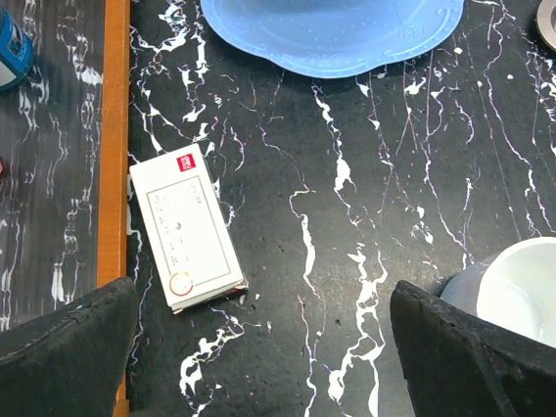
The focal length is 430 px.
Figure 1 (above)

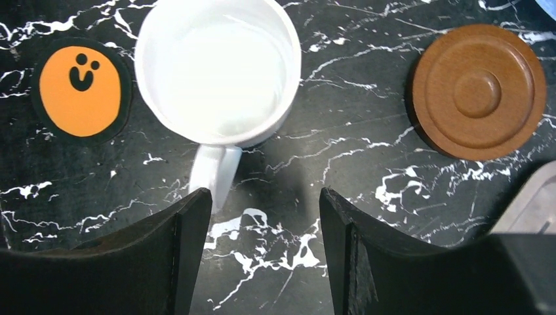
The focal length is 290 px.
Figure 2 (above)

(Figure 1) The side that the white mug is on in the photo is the right.
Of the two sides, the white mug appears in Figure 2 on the left.
